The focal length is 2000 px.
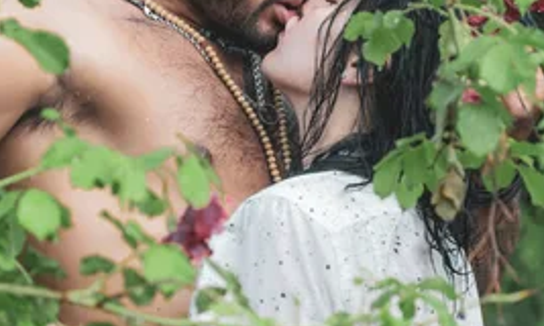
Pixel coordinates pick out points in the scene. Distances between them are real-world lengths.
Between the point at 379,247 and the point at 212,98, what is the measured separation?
46 centimetres

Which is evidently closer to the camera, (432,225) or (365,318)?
(365,318)

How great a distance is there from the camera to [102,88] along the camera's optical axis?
10.4ft

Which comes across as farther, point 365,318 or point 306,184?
point 306,184

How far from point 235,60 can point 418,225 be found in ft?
1.60

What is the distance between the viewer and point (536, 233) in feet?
35.0

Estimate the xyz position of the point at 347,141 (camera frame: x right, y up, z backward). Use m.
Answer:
(0.12, 0.03, -3.27)

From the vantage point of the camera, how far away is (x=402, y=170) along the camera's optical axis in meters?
2.69

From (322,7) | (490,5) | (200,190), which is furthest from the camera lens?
(322,7)

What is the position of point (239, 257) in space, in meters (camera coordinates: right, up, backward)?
(-0.05, -0.15, -3.09)

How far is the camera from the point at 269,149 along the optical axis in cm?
343

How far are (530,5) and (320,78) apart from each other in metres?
0.45

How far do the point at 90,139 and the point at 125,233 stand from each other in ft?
3.24

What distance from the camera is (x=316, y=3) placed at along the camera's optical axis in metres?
3.44

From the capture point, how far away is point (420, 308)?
10.3ft

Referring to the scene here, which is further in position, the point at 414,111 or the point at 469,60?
the point at 414,111

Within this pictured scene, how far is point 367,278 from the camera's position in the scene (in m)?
2.94

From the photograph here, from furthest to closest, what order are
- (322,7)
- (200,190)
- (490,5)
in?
(322,7)
(490,5)
(200,190)

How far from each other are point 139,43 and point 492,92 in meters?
1.01

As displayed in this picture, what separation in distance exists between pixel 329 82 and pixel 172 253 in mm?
1177

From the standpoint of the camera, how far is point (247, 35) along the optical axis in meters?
3.29

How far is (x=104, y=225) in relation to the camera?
3064 millimetres

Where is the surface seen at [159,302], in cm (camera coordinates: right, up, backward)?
(-18, -22, -316)
